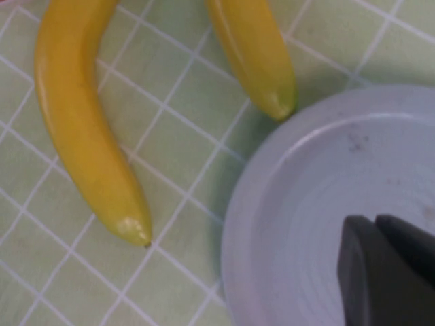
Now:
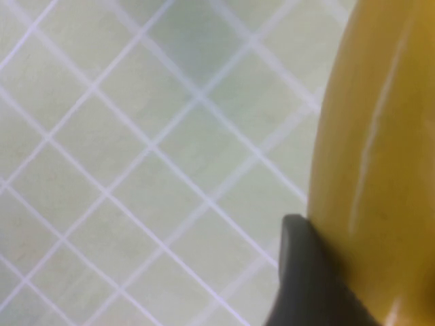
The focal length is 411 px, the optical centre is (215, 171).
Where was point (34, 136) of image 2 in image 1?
out of view
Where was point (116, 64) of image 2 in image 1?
[24, 102]
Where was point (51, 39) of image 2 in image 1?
out of view
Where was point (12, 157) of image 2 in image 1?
out of view
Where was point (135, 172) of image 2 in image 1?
[45, 182]
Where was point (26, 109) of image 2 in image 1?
out of view
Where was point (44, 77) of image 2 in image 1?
out of view
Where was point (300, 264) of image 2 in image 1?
on the gripper
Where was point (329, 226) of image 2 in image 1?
moved
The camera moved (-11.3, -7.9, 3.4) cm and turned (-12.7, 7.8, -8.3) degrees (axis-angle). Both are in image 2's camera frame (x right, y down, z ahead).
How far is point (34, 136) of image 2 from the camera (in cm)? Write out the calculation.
Same point in image 1: out of view, so can't triangulate
Depth by eye ≈ 25.1 cm
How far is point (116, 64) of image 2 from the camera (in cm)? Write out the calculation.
Same point in image 1: (24, 102)
Lens distortion: small
With the camera's turn undone = (24, 102) rotated by (12.7, -7.8, 8.3) degrees = (-46, -43)
Disparity in x = -46 − 116 = -162 px
Pixels from centre = -46 − 215 = -261 px
Depth = (focal length × move right − pixels from centre × move ahead) / disparity = (411 × (-11.3) − (-261) × 3.4) / (-162) = (-4644.3 − (-887.4)) / (-162) = -3756.9 / (-162) = 23.2 cm
